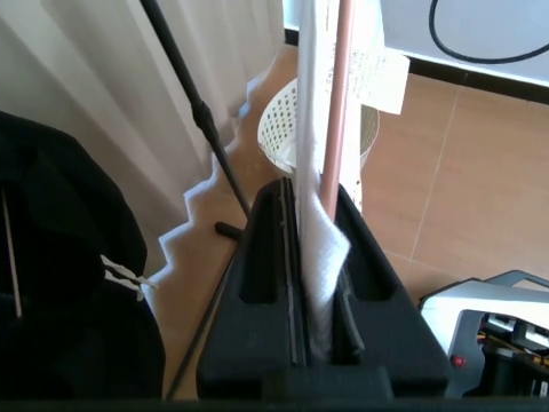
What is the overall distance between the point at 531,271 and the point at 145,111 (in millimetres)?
1280

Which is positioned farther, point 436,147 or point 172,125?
point 436,147

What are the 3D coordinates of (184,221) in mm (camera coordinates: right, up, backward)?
(-337, -58, -1384)

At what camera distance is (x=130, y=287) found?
0.495m

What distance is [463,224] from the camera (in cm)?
129.6

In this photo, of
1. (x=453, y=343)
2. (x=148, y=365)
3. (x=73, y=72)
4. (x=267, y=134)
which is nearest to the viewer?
(x=148, y=365)

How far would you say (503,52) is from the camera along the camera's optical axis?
1.292 metres

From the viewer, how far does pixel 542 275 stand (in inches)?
46.97

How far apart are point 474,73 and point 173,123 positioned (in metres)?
1.157

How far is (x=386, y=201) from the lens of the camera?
1.370 metres

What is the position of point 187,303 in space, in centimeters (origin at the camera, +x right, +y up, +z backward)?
(-30.9, -34.5, -130.0)

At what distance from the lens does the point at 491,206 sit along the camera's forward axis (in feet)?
4.277

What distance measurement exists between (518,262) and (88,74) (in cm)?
135.1

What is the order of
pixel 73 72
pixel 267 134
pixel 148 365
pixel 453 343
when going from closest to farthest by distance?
pixel 148 365, pixel 73 72, pixel 453 343, pixel 267 134

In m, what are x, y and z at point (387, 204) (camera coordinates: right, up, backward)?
(0.415, 0.006, -1.365)

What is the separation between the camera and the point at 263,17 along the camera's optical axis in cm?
145.5

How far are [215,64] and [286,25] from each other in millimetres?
624

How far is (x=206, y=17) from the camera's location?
107.6cm

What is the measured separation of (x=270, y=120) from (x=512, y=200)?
2.947 feet

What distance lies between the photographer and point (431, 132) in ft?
4.764

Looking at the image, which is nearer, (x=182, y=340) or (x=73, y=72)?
(x=73, y=72)

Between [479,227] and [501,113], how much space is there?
1.583 ft
